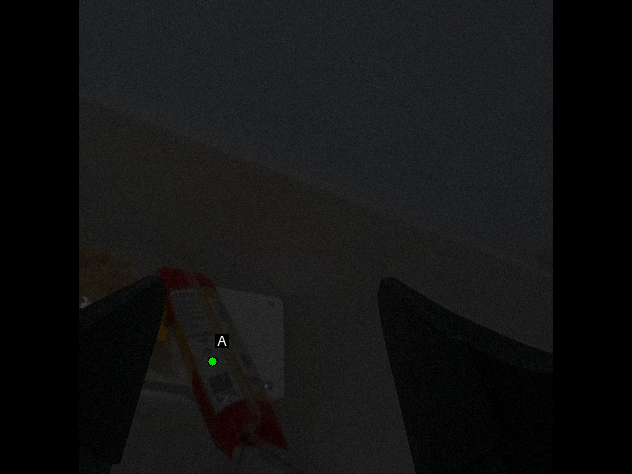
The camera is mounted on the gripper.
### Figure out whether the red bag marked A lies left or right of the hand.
Left, no doubt.

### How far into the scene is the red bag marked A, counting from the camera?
It's roughly 43.6 cm from the lens.

